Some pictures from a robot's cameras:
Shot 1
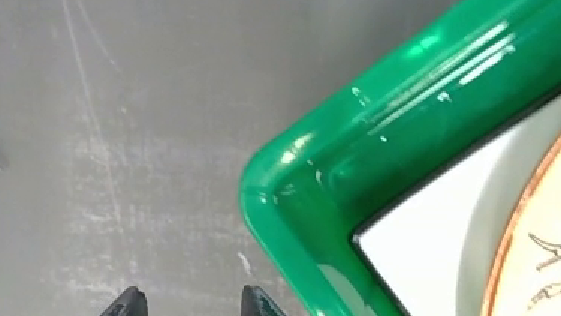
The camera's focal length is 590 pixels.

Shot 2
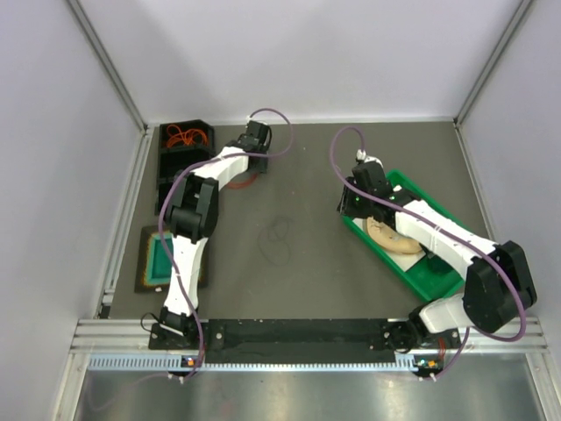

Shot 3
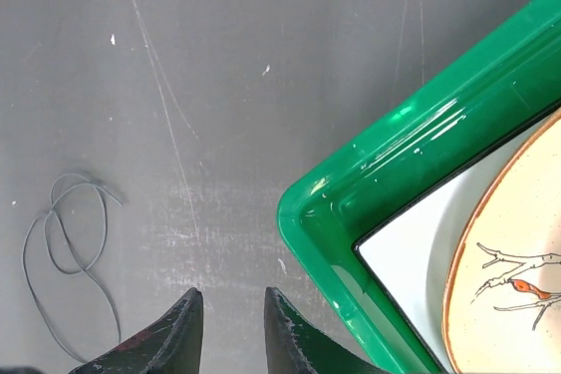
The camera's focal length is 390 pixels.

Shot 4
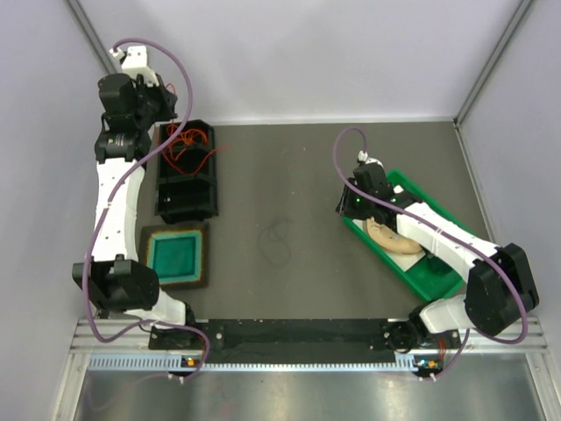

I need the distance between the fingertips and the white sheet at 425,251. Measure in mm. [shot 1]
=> 101
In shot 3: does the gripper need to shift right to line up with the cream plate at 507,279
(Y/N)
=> Y
